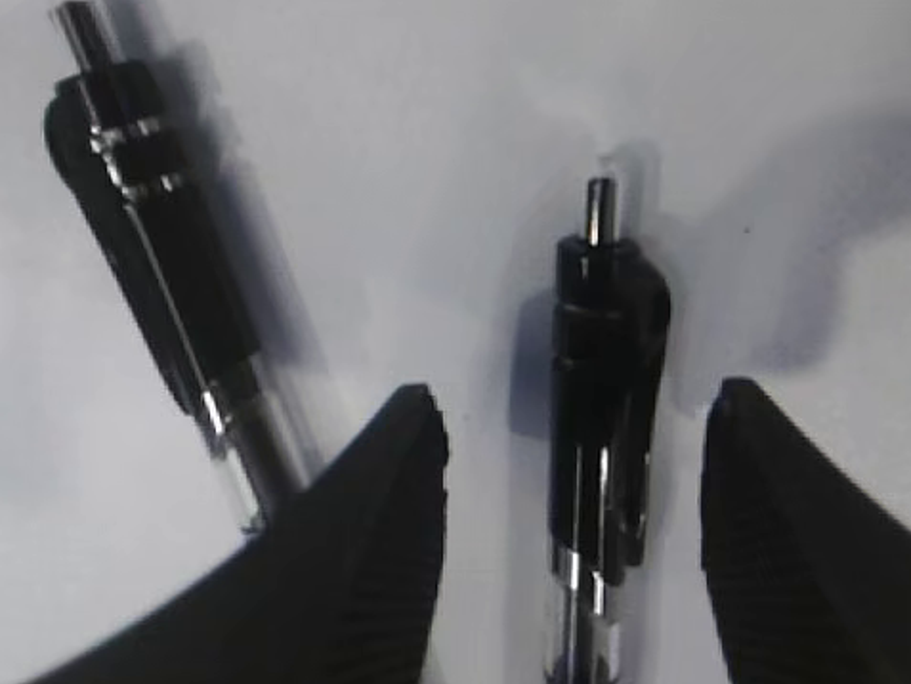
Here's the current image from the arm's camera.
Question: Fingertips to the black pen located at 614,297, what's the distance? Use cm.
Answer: 1.6

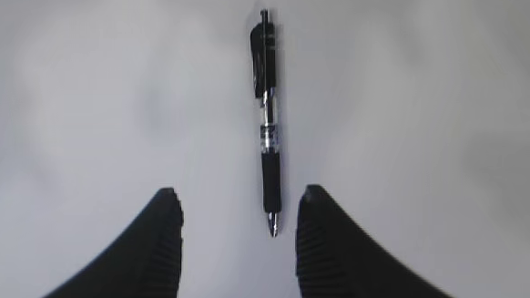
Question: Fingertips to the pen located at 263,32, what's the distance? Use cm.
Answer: 18.1

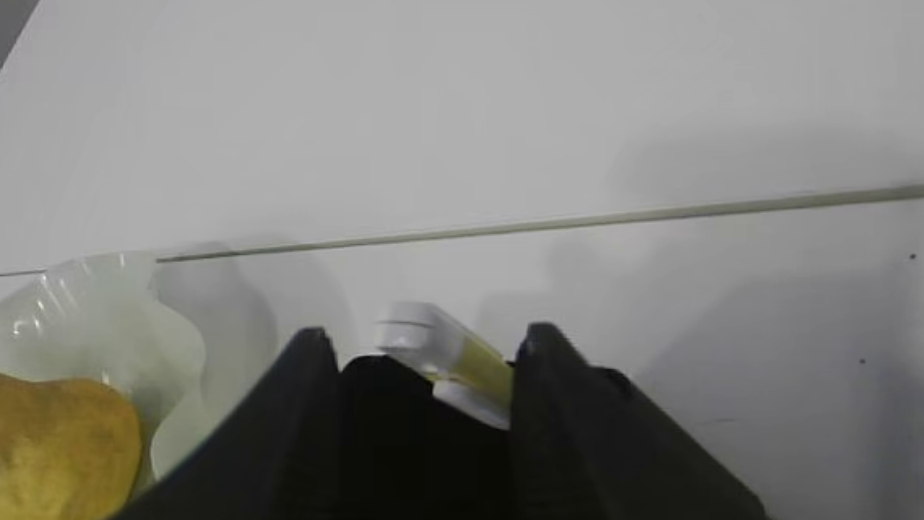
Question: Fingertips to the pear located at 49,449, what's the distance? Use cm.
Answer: 27.7

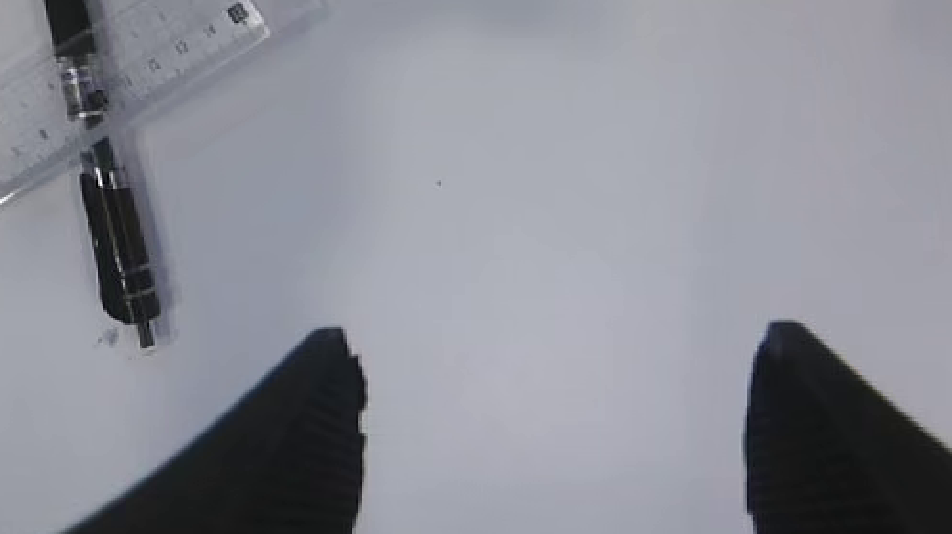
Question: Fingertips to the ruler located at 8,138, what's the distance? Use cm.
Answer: 23.8

